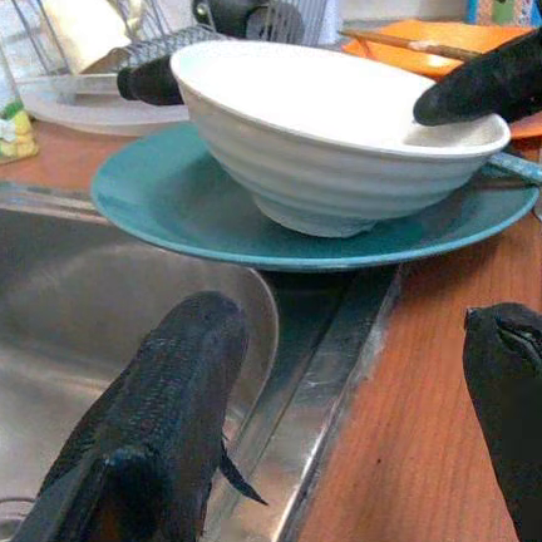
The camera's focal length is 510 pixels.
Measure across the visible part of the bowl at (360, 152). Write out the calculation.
Real size ~ 12.2 cm
Opposite edges: (187, 107), (467, 181)
Size in pixels = sqrt((467 - 187)**2 + (181 - 107)**2) = 290 px
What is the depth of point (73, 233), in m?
0.336
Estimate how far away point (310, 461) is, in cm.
16.4
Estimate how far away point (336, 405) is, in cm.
18.2
